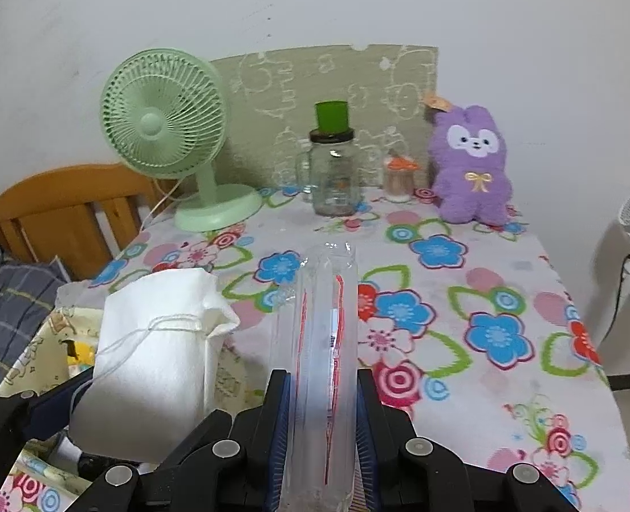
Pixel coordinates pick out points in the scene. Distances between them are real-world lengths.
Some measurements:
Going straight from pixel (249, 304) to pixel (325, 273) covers 29.4 cm.
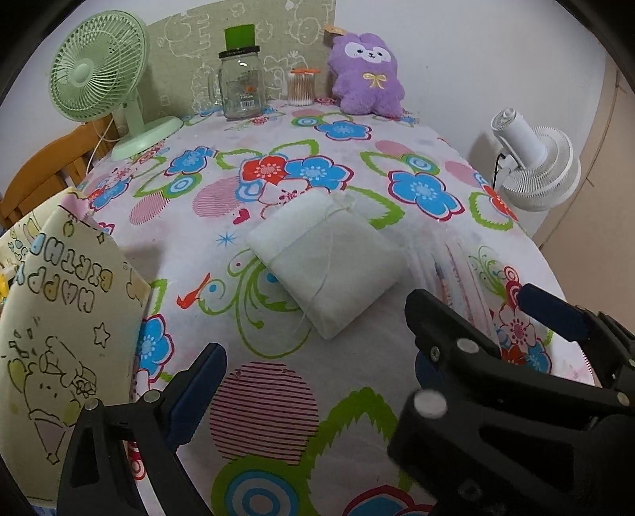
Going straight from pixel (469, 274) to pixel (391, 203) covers 9.1 cm.
